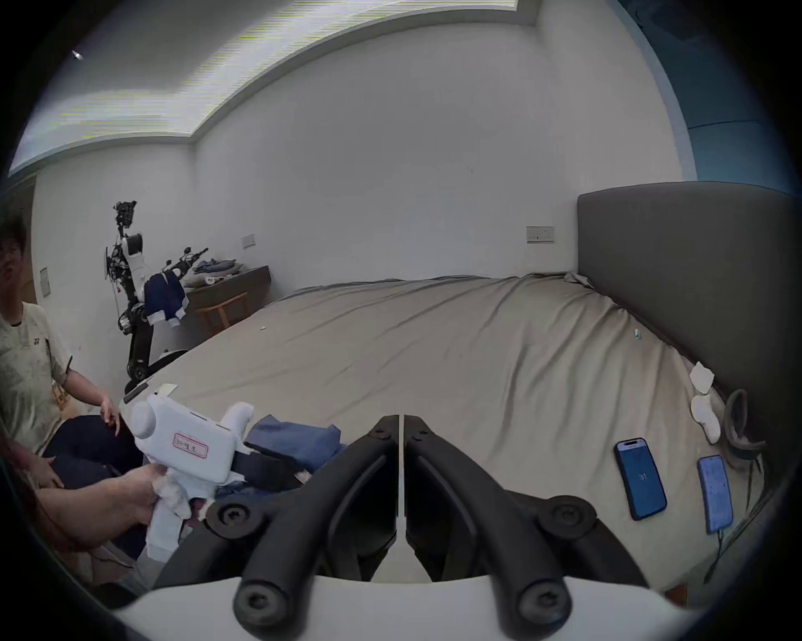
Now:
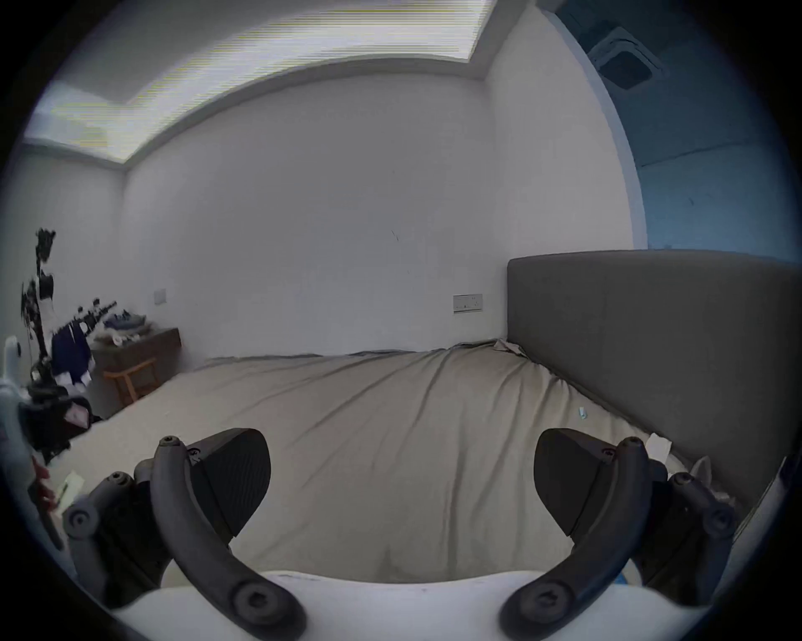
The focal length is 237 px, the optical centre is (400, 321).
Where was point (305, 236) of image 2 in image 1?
[385, 174]
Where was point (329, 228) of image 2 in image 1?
[407, 166]
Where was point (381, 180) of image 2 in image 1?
[450, 121]
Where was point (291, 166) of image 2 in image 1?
[363, 115]
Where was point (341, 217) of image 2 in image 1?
[417, 156]
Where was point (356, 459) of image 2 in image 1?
[434, 345]
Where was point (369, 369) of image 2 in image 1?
[446, 289]
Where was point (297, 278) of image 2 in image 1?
[379, 212]
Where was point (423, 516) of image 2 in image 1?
[486, 384]
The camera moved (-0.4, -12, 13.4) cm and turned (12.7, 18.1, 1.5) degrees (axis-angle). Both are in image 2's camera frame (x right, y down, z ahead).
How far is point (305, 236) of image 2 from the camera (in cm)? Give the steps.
Same point in image 1: (385, 174)
Lens distortion: too large to triangulate
Estimated depth ≈ 119.3 cm
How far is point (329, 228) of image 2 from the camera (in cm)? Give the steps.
Same point in image 1: (407, 166)
Lens distortion: too large to triangulate
Estimated depth ≈ 119.4 cm
